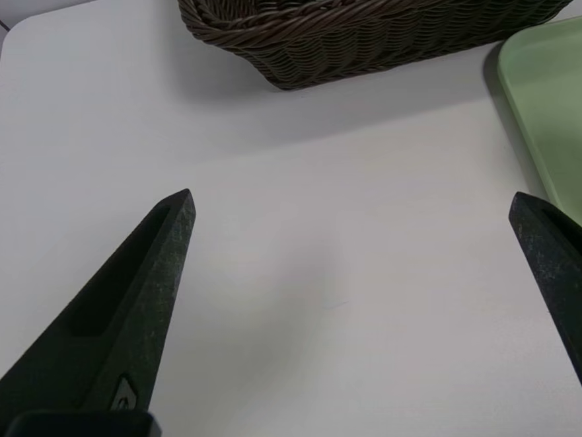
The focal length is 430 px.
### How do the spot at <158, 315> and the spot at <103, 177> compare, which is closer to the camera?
the spot at <158, 315>

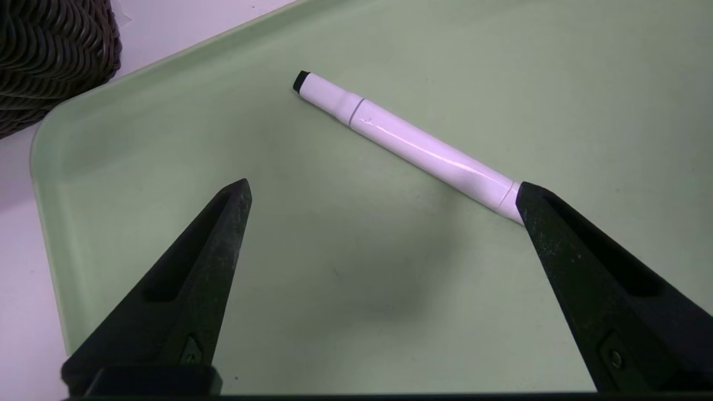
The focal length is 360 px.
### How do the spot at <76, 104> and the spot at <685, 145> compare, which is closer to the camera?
the spot at <685, 145>

